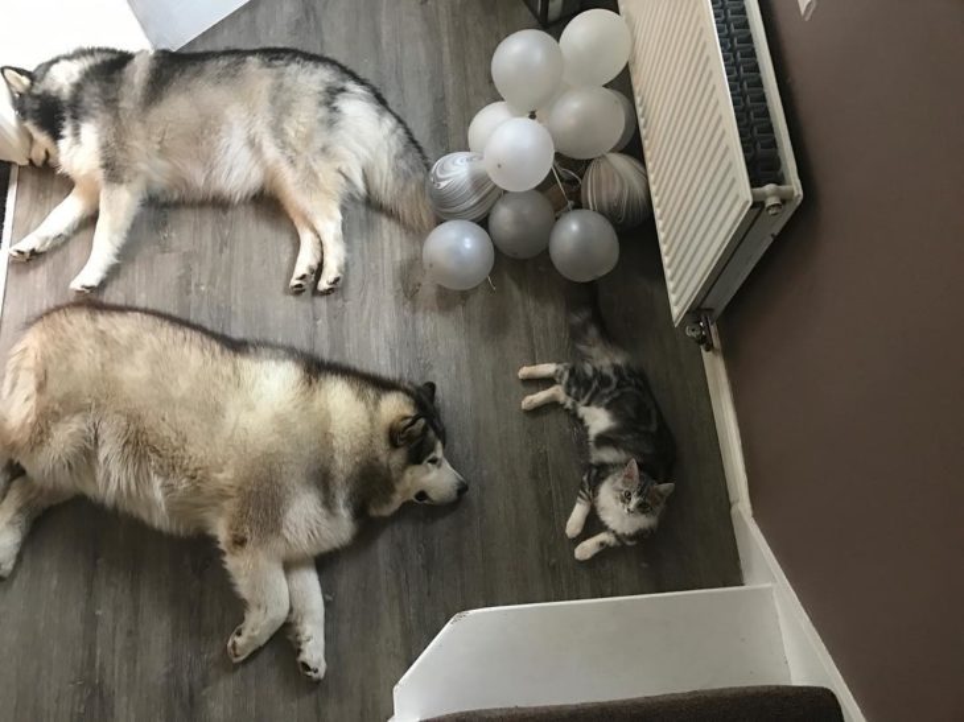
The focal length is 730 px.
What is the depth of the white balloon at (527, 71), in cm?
228.3
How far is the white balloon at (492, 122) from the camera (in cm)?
240.6
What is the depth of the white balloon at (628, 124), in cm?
246.3
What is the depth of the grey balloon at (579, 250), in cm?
225.0
